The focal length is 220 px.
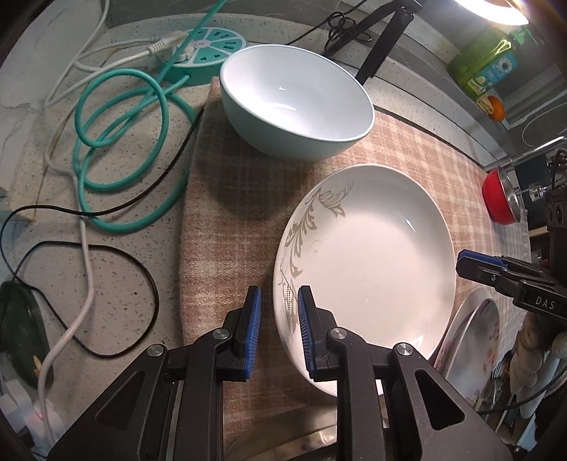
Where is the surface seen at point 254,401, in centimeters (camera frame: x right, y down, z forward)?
(-1.9, 12.4, 12.7)

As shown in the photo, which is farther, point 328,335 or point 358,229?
point 358,229

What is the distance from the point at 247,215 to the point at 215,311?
0.223 feet

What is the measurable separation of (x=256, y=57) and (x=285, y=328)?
18.4 cm

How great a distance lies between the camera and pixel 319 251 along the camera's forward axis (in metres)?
0.15

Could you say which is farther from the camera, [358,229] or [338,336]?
[358,229]

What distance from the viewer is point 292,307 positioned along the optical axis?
0.426 feet

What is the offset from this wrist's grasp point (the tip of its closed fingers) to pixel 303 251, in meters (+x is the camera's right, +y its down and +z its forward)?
(0.016, -0.024, 0.015)

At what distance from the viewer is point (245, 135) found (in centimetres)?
12.4

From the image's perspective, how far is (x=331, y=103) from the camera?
149 millimetres

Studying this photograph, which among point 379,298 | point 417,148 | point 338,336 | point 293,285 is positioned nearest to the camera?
point 338,336

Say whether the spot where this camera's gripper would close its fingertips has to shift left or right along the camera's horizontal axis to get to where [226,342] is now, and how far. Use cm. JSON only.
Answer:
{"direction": "left", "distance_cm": 2.0}

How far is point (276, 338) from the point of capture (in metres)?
0.14

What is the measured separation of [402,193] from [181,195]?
0.620 ft

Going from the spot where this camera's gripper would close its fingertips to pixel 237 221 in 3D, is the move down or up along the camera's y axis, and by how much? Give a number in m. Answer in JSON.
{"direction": "up", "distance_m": 0.044}

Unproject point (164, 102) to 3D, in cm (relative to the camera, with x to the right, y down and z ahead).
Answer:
(-9.8, -11.3, 14.1)

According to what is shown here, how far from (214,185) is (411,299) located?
190 millimetres

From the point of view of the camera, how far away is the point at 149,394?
4.4 cm

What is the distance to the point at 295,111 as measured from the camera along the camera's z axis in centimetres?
15.4

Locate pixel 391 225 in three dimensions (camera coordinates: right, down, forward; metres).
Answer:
(0.097, -0.009, 0.172)

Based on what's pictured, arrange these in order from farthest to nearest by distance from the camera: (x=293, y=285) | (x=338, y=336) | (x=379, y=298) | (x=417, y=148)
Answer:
(x=417, y=148), (x=379, y=298), (x=293, y=285), (x=338, y=336)

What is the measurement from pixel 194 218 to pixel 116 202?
3.83 inches

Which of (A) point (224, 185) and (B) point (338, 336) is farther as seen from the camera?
(A) point (224, 185)

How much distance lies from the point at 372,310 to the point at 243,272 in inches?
4.21

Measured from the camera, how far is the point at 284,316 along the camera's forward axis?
0.386 feet

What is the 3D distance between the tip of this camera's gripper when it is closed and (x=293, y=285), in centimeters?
1.3

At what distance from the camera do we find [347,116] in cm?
14.2
